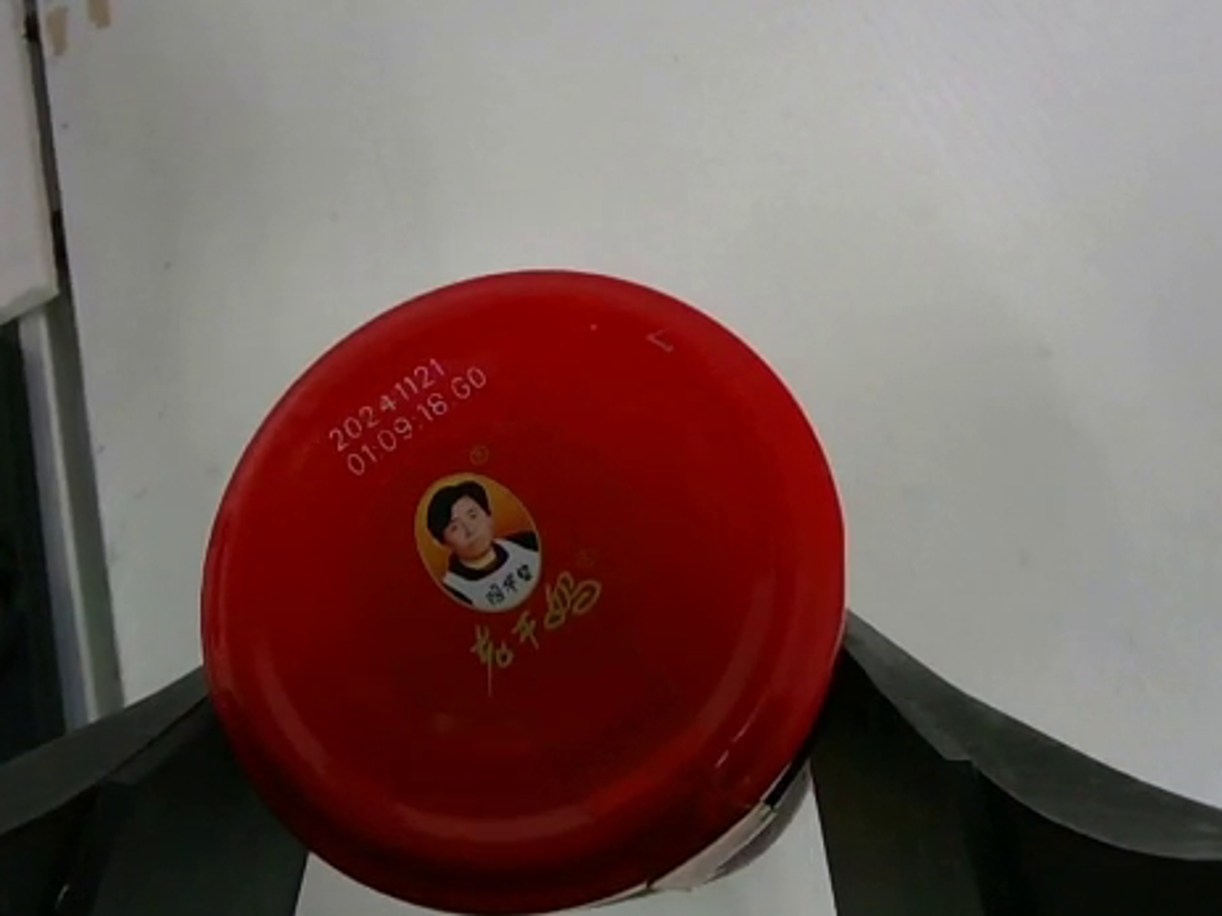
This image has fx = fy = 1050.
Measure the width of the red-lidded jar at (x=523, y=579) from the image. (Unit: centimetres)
6.4 centimetres
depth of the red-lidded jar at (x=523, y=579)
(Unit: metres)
0.105 metres
